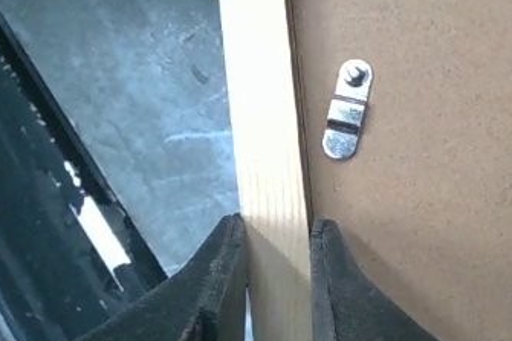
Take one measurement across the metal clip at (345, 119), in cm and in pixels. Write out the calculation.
Actual size ≈ 2.6 cm
Endpoints: (337, 160), (357, 60)
Size in the image = √((357 − 337)² + (160 − 60)²) = 102 px
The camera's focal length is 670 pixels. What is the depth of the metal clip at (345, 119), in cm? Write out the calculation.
Distance = focal length × actual size ÷ size in the image = 670 × 2.6 ÷ 102 = 17.1 cm
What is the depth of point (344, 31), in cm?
16.7
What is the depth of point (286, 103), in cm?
14.5
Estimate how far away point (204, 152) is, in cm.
24.1
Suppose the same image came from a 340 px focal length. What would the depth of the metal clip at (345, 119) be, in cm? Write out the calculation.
Distance = focal length × actual size ÷ size in the image = 340 × 2.6 ÷ 102 = 8.7 cm
